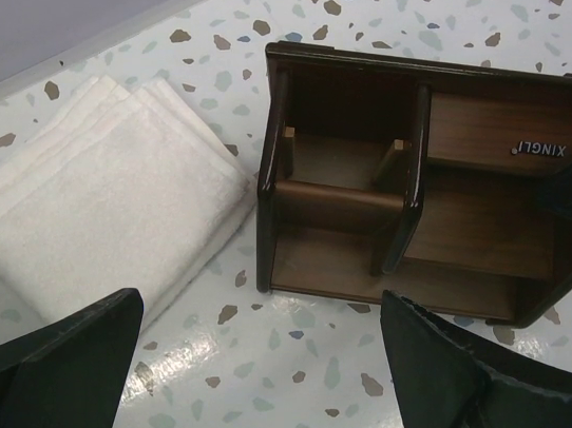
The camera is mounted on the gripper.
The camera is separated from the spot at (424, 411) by 10 cm.
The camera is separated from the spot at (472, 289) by 28 cm.
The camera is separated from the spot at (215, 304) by 32 cm.
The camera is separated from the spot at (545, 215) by 25 cm.
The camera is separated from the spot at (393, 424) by 30 cm.
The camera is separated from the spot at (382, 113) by 25 cm.
